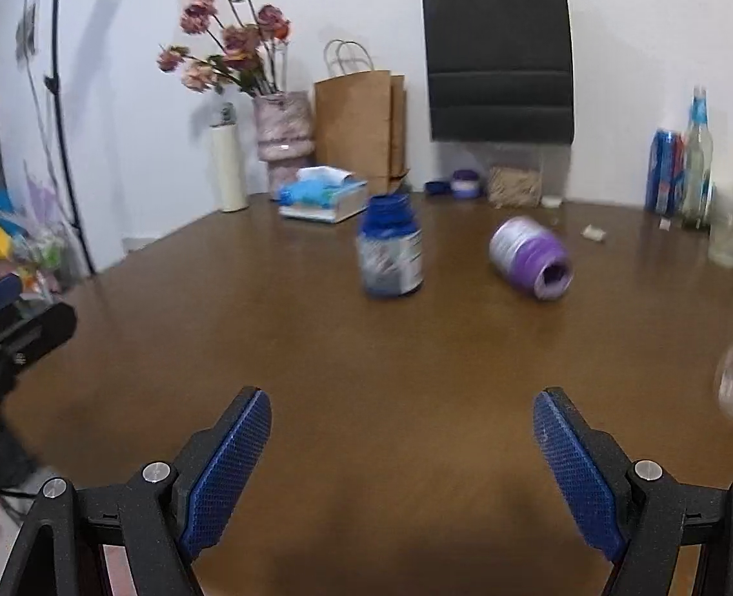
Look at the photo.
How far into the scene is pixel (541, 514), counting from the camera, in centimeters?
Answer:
Looks like 17.8 centimeters.
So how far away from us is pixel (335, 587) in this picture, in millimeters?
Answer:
I'd say 158 millimeters.
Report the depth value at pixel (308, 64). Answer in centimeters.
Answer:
I'd say 77.9 centimeters.
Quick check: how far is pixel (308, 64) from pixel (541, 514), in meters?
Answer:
About 0.911 meters apart.
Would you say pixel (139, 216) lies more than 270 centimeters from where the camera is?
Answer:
No
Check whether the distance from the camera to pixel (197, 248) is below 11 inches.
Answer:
No
